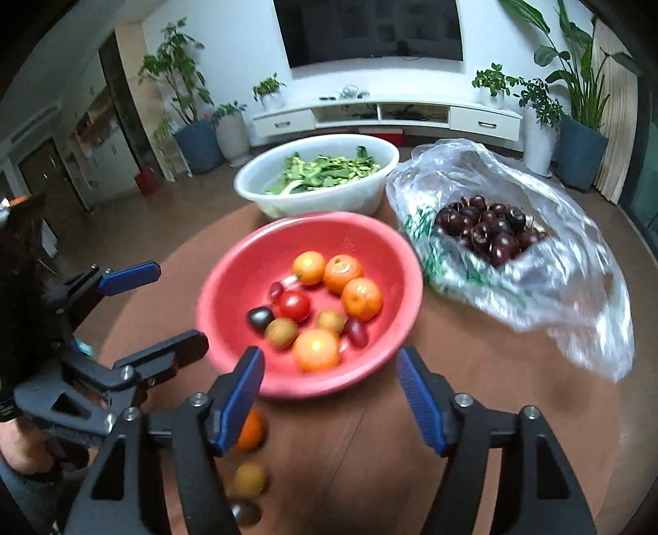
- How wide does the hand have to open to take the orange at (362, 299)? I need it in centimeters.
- 3.5 centimeters.
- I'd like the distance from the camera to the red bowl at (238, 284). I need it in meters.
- 0.244 meters.
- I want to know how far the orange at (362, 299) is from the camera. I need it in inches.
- 8.5 inches.
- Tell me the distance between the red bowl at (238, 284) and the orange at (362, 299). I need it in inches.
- 4.9 inches.
